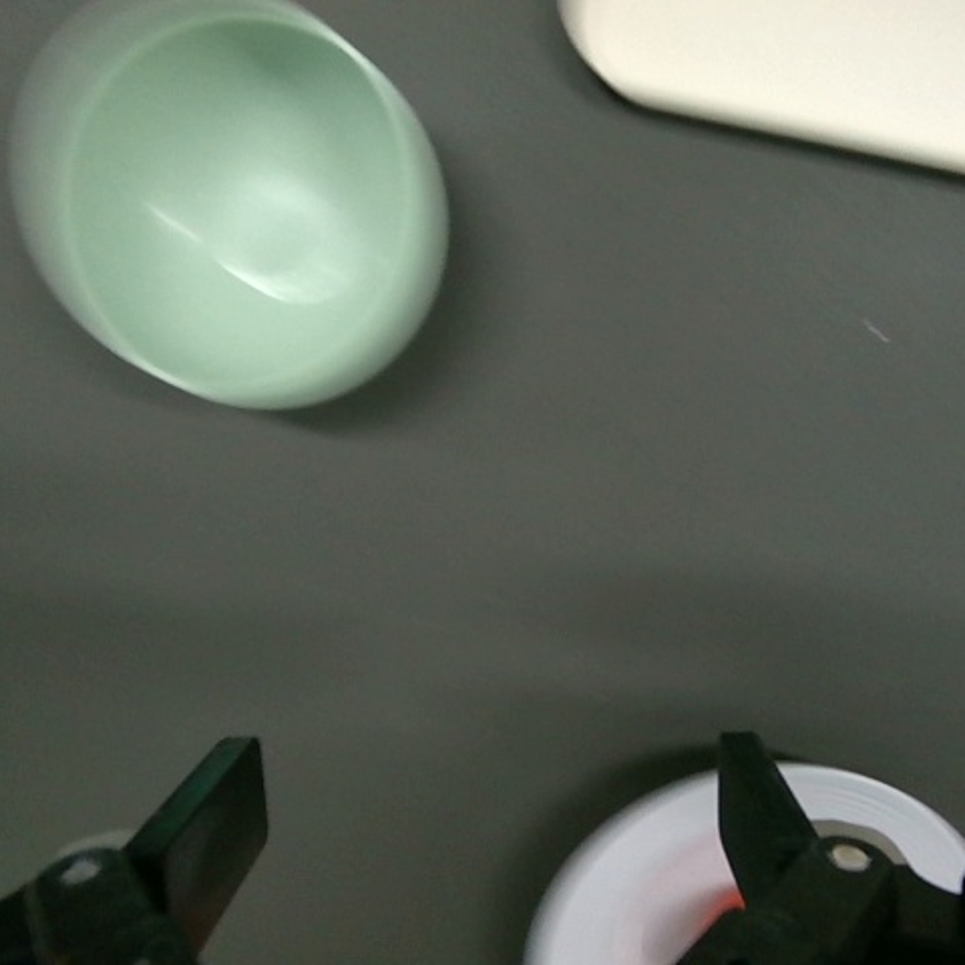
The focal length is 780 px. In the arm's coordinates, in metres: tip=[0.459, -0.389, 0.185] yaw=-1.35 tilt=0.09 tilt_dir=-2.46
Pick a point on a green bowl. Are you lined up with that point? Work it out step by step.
Green bowl: pixel (232, 198)
Where the gripper would land: (502, 558)
Gap right in the image ~ -0.104 m
Gap up in the image ~ 0.157 m
Image right, in the arm's axes = (cos(yaw), sin(yaw)) = (cos(-1.35), sin(-1.35)) = (0.219, -0.976)
Image up, in the arm's axes = (-sin(yaw), cos(yaw)) = (0.976, 0.219)
Move = gap right * image right + gap up * image up = -0.104 * (0.219, -0.976) + 0.157 * (0.976, 0.219) = (0.130, 0.136) m
Goal = tip + move = (0.459, -0.389) + (0.130, 0.136) = (0.589, -0.253) m
Distance to move = sqrt(0.130**2 + 0.136**2) = 0.188 m
Lined up (within 0.02 m)? 0.188 >= 0.02, so no
